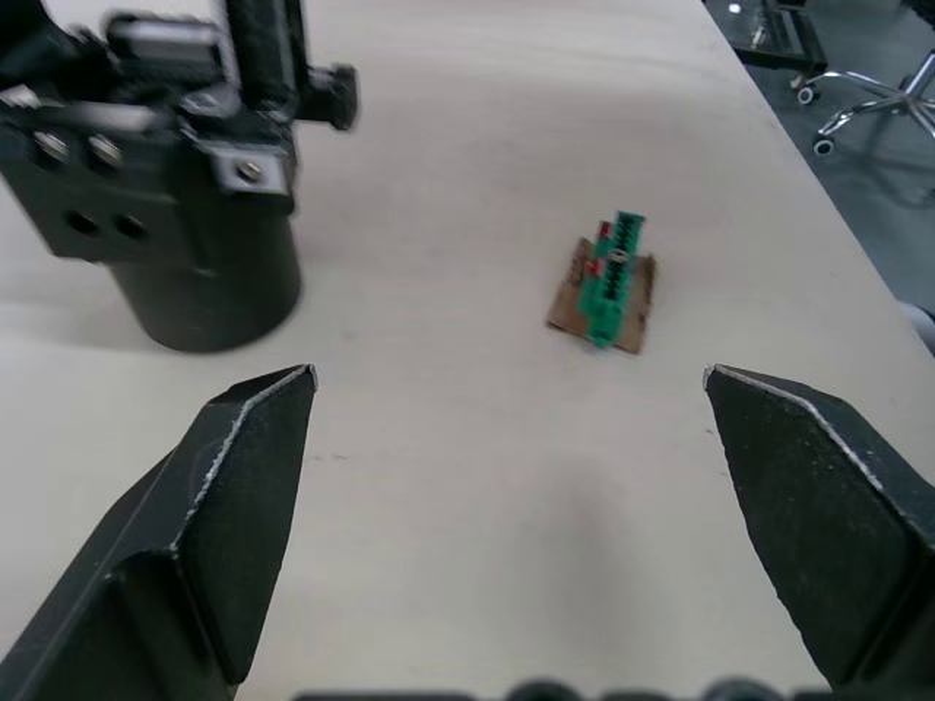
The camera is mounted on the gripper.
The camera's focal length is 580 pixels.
> If this photo were rotated 90 degrees clockwise, would the small green terminal block near x=602, y=298 be below or above the screw near x=50, y=145?
below
> If the screw near x=50, y=145 were nudged slightly to the right from the camera's view, would the screw near x=50, y=145 and the small green terminal block near x=602, y=298 end up closer together or further apart?
closer together
> If each object's y is its pixel distance from the top edge of the image, which is nearer zero, the small green terminal block near x=602, y=298 or the screw near x=50, y=145?
the screw
